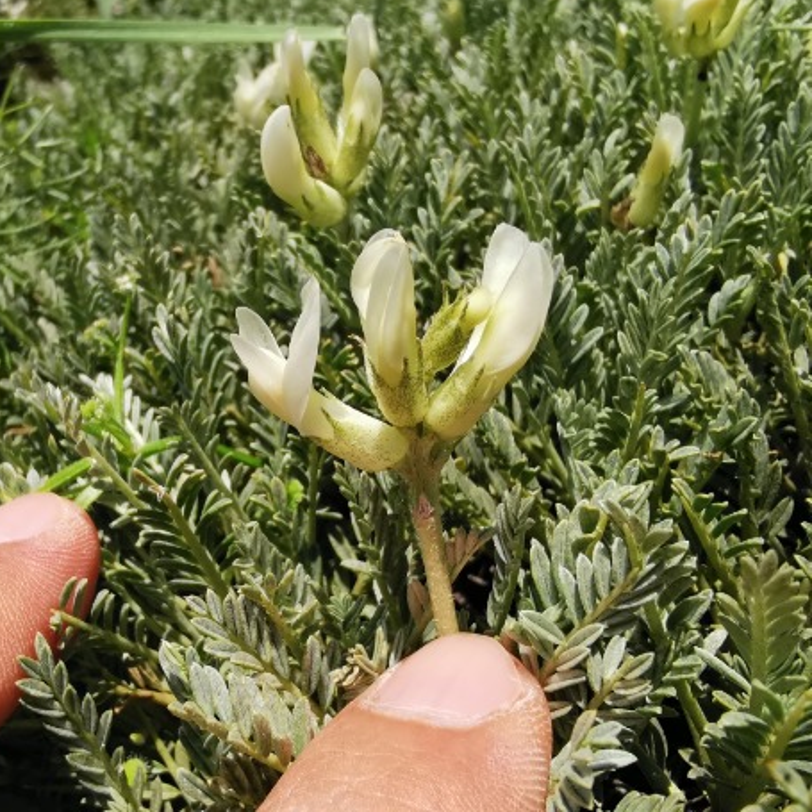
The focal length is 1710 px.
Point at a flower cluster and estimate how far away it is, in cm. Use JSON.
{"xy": [404, 356], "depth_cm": 12.4}
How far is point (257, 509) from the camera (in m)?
0.16
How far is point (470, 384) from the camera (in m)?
0.12
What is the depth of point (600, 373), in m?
0.15
